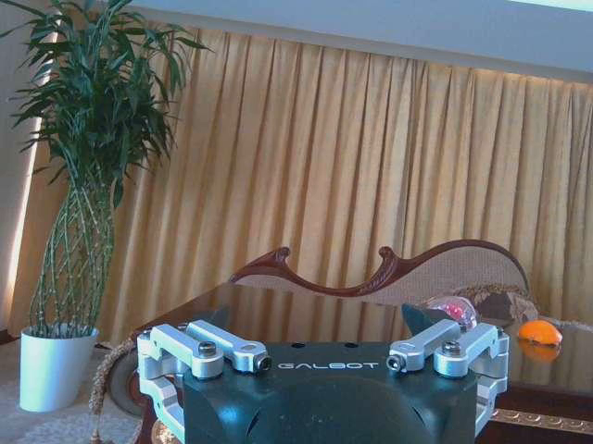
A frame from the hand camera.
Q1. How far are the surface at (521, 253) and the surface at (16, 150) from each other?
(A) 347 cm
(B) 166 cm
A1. A

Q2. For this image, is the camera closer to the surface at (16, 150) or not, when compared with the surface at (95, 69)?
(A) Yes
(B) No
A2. B

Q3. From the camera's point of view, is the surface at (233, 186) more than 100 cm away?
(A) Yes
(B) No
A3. A

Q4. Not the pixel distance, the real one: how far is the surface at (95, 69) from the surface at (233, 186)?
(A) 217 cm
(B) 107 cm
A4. B

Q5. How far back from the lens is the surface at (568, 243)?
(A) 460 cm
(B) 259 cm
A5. B

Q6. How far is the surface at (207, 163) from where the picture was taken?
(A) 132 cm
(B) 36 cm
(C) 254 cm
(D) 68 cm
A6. C

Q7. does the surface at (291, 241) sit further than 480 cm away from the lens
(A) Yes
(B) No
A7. B

